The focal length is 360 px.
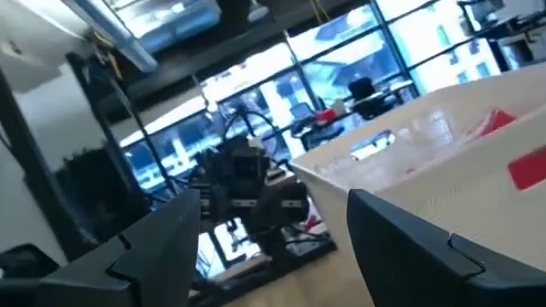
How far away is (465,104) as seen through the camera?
58.9 centimetres

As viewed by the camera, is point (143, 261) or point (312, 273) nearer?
point (143, 261)

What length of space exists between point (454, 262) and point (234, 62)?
181.33 inches

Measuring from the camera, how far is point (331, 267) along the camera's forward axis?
654 millimetres

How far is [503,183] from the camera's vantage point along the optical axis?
0.276 metres

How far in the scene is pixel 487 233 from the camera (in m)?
0.280

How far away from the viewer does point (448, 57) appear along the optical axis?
4.751 metres

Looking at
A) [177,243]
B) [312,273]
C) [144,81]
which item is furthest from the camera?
[144,81]

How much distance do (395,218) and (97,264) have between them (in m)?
0.064

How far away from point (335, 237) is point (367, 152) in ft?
0.546

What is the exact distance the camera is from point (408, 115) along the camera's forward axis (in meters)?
0.643

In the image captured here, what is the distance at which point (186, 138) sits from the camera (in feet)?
13.903

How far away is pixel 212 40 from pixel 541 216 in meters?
4.494

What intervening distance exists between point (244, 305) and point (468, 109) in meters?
0.509

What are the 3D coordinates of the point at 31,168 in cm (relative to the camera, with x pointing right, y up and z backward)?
(-46.1, -2.9, -65.0)

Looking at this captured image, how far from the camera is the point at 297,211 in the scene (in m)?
0.589

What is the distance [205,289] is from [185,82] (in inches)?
154.09

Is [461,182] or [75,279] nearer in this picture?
[75,279]

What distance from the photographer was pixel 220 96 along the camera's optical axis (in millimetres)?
4473

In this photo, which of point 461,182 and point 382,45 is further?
point 382,45

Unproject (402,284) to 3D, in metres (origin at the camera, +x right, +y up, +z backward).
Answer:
(0.028, -0.028, -0.079)

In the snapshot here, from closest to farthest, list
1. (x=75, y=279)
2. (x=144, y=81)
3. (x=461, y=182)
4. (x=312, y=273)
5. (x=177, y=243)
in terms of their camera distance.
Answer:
(x=75, y=279), (x=177, y=243), (x=461, y=182), (x=312, y=273), (x=144, y=81)

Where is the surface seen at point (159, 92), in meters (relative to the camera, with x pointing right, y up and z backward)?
(-1.390, 0.750, -4.291)
